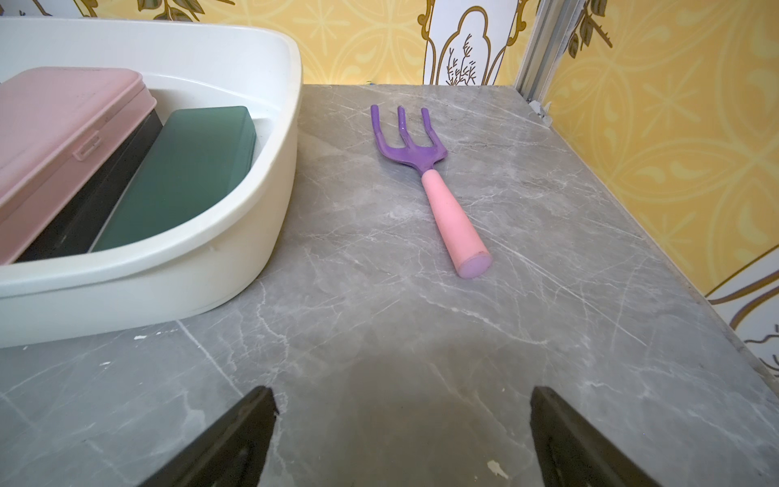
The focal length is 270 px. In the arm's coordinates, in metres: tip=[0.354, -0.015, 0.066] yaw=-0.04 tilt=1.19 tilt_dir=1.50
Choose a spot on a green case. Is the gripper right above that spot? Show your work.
Green case: pixel (196, 164)
Going straight down, the gripper lands at: (388, 436)
Error right in the image ≈ -0.158 m
Error up in the image ≈ 0.161 m
Image right, in the arm's axes = (cos(yaw), sin(yaw)) = (cos(-0.04), sin(-0.04)) = (0.999, -0.040)
Image up, in the arm's axes = (-sin(yaw), cos(yaw)) = (0.040, 0.999)
Move = error right · image right + error up · image up = -0.158 · (0.999, -0.040) + 0.161 · (0.040, 0.999) = (-0.151, 0.167) m
New position = tip + move = (0.354, -0.015) + (-0.151, 0.167) = (0.203, 0.152) m
Length of the move = √((-0.151)² + 0.167²) = 0.225 m
Lined up (within 0.02 m)? 0.225 ≥ 0.02, so no
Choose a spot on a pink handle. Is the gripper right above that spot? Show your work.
Pink handle: pixel (469, 254)
Going straight down, the gripper lands at: (388, 436)
Error right in the image ≈ 0.053 m
Error up in the image ≈ 0.096 m
Image right, in the arm's axes = (cos(yaw), sin(yaw)) = (cos(-0.04), sin(-0.04)) = (0.999, -0.040)
Image up, in the arm's axes = (-sin(yaw), cos(yaw)) = (0.040, 0.999)
Move = error right · image right + error up · image up = 0.053 · (0.999, -0.040) + 0.096 · (0.040, 0.999) = (0.057, 0.094) m
New position = tip + move = (0.354, -0.015) + (0.057, 0.094) = (0.411, 0.079) m
Length of the move = √(0.057² + 0.094²) = 0.110 m
Lined up (within 0.02 m)? 0.110 ≥ 0.02, so no
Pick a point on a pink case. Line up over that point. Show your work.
Pink case: pixel (71, 112)
Going straight down, the gripper lands at: (388, 436)
Error right in the image ≈ -0.235 m
Error up in the image ≈ 0.170 m
Image right, in the arm's axes = (cos(yaw), sin(yaw)) = (cos(-0.04), sin(-0.04)) = (0.999, -0.040)
Image up, in the arm's axes = (-sin(yaw), cos(yaw)) = (0.040, 0.999)
Move = error right · image right + error up · image up = -0.235 · (0.999, -0.040) + 0.170 · (0.040, 0.999) = (-0.228, 0.179) m
New position = tip + move = (0.354, -0.015) + (-0.228, 0.179) = (0.126, 0.164) m
Length of the move = √((-0.228)² + 0.179²) = 0.290 m
Lined up before moving (within 0.02 m)? 0.290 ≥ 0.02, so no
